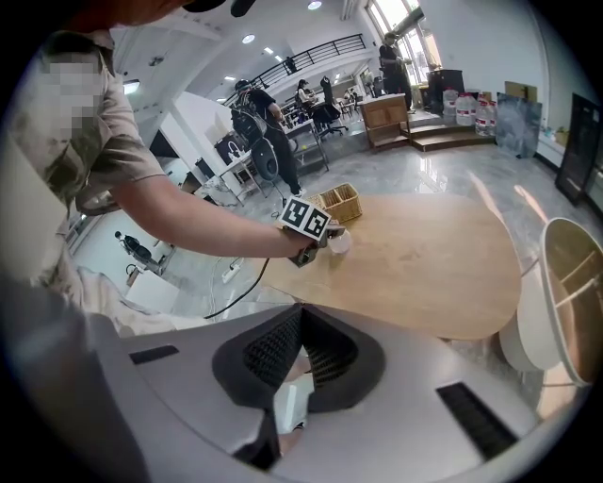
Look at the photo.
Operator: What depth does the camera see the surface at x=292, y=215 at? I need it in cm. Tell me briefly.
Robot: Depth: 30.2 centimetres.
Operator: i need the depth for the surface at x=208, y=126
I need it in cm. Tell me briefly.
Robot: I'd say 284.7 centimetres.
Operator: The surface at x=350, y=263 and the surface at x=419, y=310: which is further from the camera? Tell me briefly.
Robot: The surface at x=350, y=263 is the farther one.
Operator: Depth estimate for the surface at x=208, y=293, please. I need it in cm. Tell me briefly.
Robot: 141.6 centimetres.
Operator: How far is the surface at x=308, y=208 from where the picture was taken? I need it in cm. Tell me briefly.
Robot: 28.5 centimetres from the camera.
